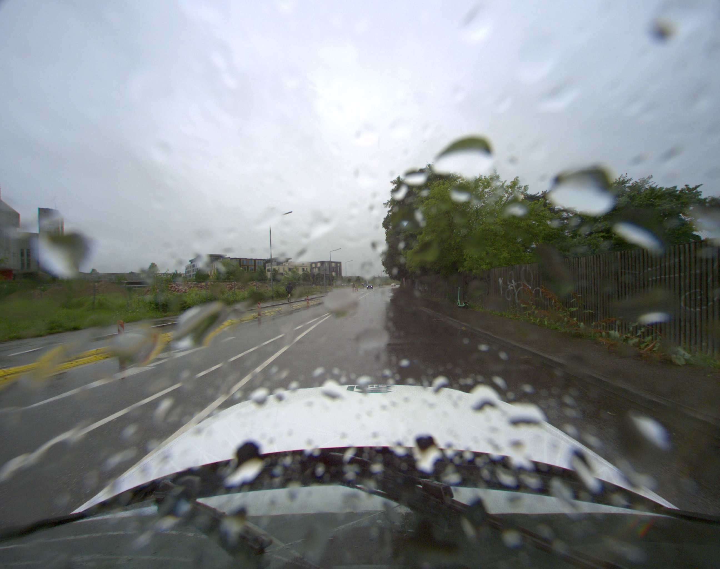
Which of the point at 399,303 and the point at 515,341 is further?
the point at 399,303

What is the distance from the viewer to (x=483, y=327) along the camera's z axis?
8324 mm

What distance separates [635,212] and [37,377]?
2578 inches

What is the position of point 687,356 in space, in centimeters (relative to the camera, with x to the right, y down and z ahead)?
(542, 122, 452)

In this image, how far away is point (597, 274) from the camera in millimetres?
6871

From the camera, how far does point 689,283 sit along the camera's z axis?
16.1 ft

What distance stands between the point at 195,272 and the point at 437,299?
72.2m

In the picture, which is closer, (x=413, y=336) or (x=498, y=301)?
(x=413, y=336)

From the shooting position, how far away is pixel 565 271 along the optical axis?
25.9ft

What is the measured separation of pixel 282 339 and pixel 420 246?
41.8 ft

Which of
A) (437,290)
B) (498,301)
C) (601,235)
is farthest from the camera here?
(601,235)

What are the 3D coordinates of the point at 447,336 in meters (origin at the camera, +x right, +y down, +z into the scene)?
(2.35, 1.50, 7.63)

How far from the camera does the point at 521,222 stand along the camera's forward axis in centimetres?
1452

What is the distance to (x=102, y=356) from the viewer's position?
244 inches

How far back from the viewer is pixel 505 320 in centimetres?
956

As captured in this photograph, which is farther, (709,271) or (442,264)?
(442,264)

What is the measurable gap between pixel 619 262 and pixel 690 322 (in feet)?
5.96

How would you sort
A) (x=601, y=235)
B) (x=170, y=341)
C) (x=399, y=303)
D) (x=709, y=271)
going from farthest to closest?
(x=399, y=303), (x=601, y=235), (x=170, y=341), (x=709, y=271)

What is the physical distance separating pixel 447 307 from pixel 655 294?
32.1 feet

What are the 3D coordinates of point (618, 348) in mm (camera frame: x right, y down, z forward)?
(4766, 1223, 5072)

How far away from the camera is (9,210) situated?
225ft

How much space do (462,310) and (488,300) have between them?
4.60ft

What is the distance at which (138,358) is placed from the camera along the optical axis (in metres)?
6.68
